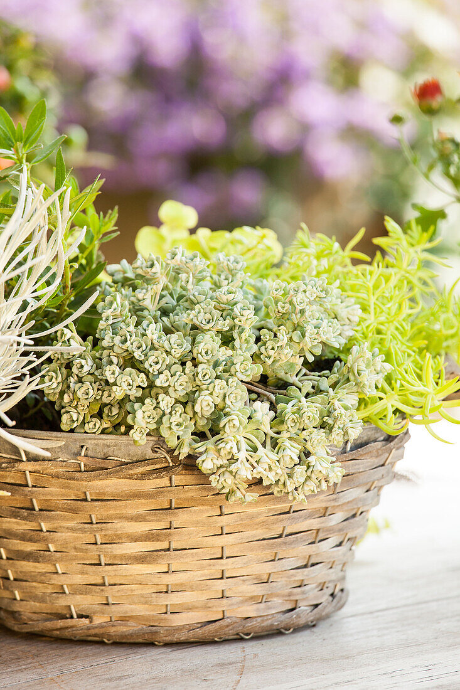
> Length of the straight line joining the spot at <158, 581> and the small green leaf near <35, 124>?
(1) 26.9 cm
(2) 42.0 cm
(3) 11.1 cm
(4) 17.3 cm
1
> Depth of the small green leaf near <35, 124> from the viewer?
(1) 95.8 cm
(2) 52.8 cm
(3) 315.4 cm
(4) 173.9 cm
2
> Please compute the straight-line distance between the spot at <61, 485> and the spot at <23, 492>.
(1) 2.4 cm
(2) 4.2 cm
1
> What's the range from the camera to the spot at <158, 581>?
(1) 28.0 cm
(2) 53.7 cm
2
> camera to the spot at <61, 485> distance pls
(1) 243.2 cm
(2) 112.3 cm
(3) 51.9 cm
3
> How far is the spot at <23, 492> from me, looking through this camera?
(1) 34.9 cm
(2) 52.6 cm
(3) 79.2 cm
2
